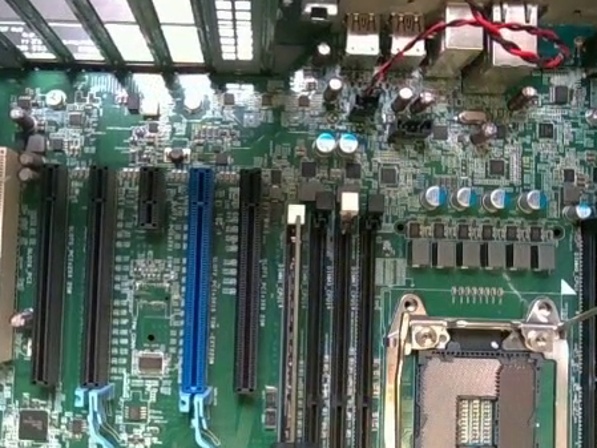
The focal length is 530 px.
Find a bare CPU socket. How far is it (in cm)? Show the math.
Location: (476, 411)
Edges: (416, 421), (534, 425)
Apparent span = √((534 - 416)² + (425 - 421)²) = 118 px
Actual span ≈ 4.9 cm
Depth = focal length · actual span / apparent span = 530 · 4.9 / 118 = 22.0 cm
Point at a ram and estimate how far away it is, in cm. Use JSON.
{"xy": [294, 325], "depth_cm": 21.6}
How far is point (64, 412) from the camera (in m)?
0.22
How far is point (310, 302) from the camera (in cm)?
21.6
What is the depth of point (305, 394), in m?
0.21
